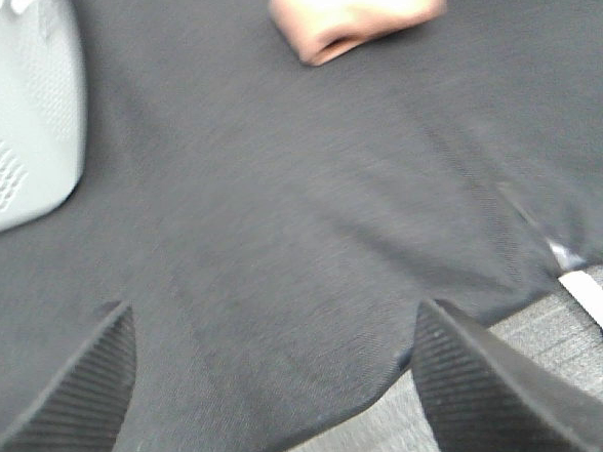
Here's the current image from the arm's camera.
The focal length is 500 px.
**Please state the horizontal and vertical adjustment that aligns the gripper's axis with the basket @ <8, 114>.**
7.3 inches to the left, 0.1 inches up

**What distance is the basket @ <8, 114> from the camera at?**
14.4 inches

